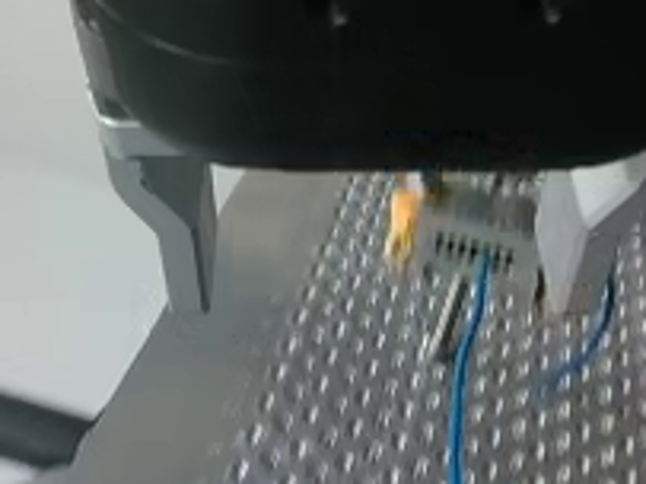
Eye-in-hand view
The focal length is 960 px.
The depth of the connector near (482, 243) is 321 millimetres.
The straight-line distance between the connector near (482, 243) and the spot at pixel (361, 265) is 200 millimetres.
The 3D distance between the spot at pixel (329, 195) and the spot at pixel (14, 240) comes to 1159 millimetres.
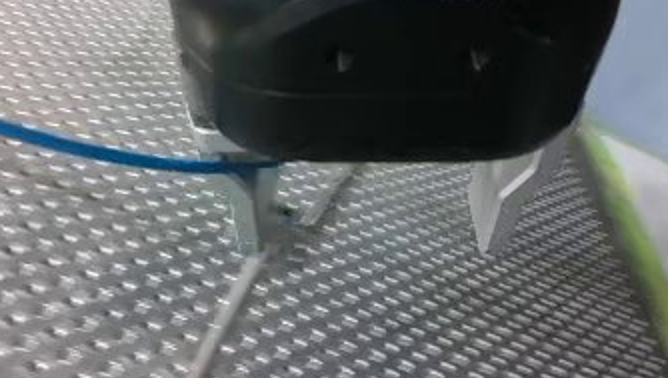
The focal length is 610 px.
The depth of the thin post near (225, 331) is 330 millimetres.
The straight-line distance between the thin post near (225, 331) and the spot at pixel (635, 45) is 1047 millimetres.
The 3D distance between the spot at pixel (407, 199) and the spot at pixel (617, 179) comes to 384 millimetres.
